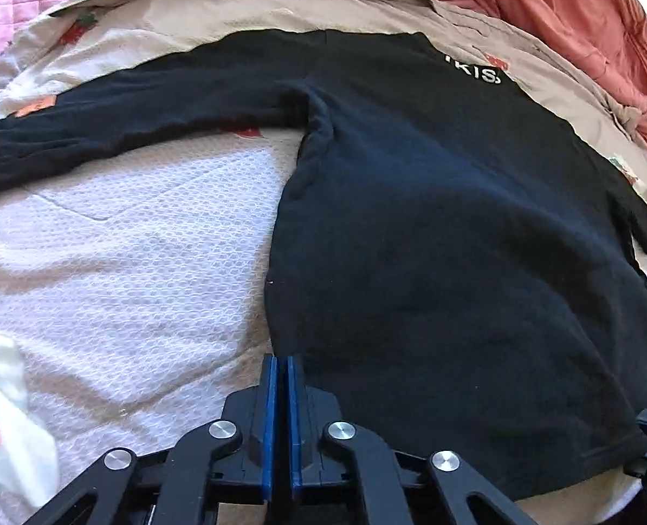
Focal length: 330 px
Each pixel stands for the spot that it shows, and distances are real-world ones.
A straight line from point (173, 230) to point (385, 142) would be 150 millimetres long.
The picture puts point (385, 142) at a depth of 219 millimetres.
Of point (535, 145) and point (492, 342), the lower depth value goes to point (492, 342).
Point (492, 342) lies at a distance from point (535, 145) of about 255 millimetres.
